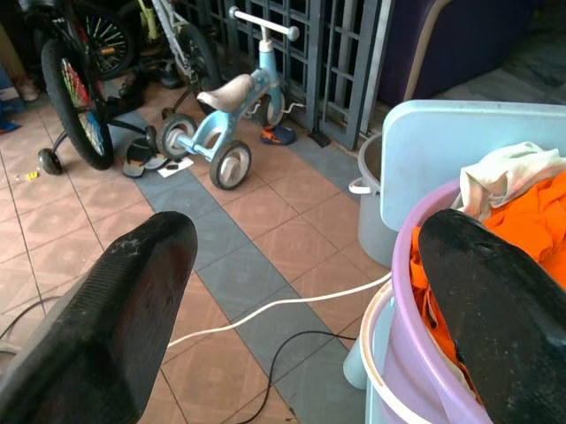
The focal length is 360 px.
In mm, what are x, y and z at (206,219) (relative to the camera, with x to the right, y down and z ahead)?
(-256, 26, 1168)

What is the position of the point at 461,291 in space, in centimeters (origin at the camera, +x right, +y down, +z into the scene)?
(4.0, 1.8, 8.2)

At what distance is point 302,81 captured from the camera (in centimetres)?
141.2

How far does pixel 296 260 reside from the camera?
3.453ft

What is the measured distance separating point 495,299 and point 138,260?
0.229ft

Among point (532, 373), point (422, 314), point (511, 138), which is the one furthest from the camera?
point (511, 138)

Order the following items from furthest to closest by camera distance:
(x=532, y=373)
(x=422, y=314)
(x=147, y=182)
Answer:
(x=147, y=182) → (x=422, y=314) → (x=532, y=373)

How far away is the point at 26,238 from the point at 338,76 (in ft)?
3.838

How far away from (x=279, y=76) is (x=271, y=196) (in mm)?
477

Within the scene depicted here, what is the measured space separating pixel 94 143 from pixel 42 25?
1.317 feet

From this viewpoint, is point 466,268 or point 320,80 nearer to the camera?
point 466,268

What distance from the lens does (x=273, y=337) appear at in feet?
2.973

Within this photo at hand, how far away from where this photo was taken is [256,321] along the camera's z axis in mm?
935

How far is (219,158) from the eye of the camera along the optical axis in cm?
115.3

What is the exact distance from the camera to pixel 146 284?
0.069 metres

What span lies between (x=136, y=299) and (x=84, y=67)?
148.4 centimetres

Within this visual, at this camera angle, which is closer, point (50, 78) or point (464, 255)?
point (464, 255)

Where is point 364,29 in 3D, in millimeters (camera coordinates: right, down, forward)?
(245, -563, 1104)

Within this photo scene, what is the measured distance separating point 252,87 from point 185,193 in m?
0.445

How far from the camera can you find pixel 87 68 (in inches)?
50.24

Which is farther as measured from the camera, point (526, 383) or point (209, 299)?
point (209, 299)

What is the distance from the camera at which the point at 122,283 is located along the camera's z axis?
64 mm

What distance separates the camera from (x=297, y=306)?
95.7 cm
